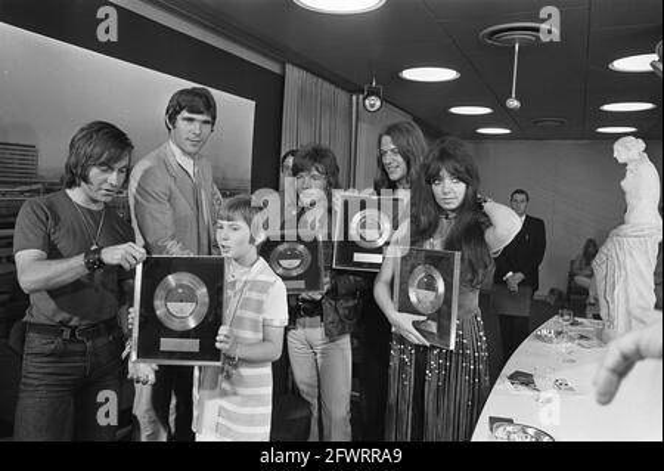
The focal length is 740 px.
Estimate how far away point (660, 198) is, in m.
1.941
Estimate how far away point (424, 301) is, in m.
2.384
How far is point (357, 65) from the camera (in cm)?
315.2
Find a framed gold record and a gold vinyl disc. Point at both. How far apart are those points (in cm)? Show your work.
Framed gold record: at (177, 310), depth ≈ 220.8 cm
Gold vinyl disc: at (182, 301), depth ≈ 220.8 cm
Difference across the image ≈ 2.9 cm
Depth difference = 220.8 - 220.8 = 0.0 cm
Distance = √(difference across the image² + depth difference²) = √(2.9² + 0.0²) = 2.9 cm
